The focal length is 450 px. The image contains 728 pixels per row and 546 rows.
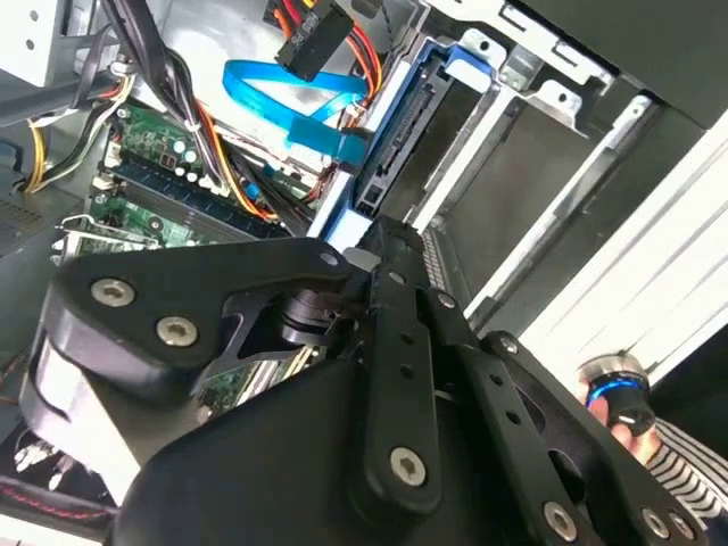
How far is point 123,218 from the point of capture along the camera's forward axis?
1.147 feet

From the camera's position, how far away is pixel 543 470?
0.075 m

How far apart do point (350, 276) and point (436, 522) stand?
0.063m

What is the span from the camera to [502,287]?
0.650 feet

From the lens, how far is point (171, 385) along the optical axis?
0.218 ft

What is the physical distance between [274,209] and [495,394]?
0.696 ft

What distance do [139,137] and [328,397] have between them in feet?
1.010

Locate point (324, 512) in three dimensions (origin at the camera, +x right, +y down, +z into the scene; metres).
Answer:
(-0.005, 0.032, 0.059)

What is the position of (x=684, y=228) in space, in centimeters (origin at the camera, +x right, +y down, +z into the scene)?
(26.5, -3.5, 36.7)

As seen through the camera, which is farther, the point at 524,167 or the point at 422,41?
the point at 524,167

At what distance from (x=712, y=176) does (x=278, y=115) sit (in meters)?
0.362

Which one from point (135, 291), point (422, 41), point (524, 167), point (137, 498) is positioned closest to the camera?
point (137, 498)

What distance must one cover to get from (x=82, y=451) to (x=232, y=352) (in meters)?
0.033

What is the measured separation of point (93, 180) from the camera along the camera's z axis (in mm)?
317

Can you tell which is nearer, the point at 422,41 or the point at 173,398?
the point at 173,398

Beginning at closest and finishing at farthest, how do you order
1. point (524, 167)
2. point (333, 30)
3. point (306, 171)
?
point (333, 30), point (524, 167), point (306, 171)

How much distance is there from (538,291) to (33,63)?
0.213 metres

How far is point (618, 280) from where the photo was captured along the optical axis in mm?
393

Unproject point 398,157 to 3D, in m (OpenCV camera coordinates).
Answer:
(0.015, -0.047, 0.186)

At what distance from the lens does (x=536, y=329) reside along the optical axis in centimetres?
42.2

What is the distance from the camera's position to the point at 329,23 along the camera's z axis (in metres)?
0.137

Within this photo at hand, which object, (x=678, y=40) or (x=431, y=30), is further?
(x=431, y=30)

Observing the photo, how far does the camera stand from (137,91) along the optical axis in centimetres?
30.9
